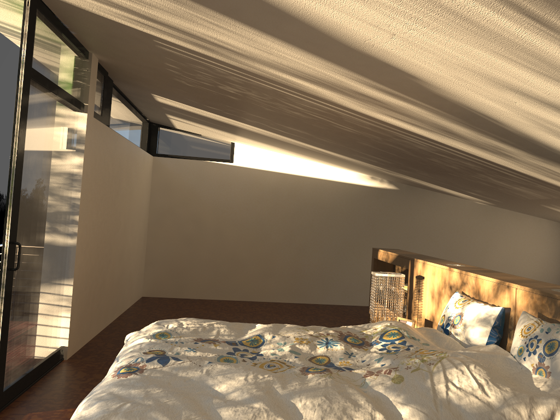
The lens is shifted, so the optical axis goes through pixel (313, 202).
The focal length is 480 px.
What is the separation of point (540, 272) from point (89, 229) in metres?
6.61

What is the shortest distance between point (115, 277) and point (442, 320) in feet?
12.0

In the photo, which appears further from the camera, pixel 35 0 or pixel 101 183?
pixel 101 183

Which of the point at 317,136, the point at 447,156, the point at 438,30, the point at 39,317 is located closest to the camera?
the point at 438,30

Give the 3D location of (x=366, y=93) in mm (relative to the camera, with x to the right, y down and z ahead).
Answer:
(366, -760, 3371)

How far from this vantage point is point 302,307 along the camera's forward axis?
678cm

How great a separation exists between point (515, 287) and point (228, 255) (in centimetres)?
494

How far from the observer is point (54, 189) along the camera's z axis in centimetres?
343

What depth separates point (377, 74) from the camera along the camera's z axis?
2935 millimetres

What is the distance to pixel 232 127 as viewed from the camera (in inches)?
231

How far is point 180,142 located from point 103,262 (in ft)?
8.97

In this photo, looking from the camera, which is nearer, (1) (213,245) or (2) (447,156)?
(2) (447,156)

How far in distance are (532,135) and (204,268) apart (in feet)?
16.0

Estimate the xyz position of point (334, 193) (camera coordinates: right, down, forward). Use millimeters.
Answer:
(308, -133, 7222)

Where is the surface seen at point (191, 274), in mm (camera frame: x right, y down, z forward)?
(-1740, 1018, 6883)

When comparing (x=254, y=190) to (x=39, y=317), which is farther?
(x=254, y=190)

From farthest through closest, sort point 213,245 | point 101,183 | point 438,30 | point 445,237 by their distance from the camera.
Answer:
point 445,237
point 213,245
point 101,183
point 438,30

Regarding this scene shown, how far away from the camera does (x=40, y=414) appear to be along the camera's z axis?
283 cm

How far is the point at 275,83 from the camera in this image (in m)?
3.61

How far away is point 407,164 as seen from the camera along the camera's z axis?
225 inches

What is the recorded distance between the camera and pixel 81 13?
3.06m

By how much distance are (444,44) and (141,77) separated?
301 centimetres

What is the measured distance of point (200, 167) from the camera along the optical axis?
6939 mm
